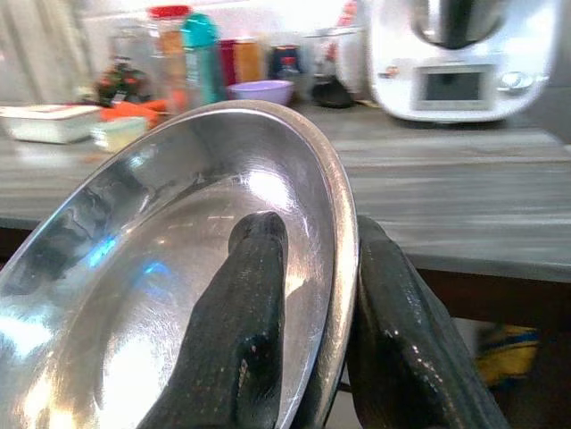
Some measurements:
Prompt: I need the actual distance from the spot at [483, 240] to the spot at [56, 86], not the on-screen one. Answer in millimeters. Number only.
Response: 1185

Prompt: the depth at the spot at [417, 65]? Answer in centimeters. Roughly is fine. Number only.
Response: 61

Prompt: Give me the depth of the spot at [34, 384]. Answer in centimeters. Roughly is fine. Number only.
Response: 14

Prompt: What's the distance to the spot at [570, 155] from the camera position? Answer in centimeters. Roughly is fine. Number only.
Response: 44

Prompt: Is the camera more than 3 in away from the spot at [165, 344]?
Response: Yes

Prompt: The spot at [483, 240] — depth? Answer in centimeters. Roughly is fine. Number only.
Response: 29

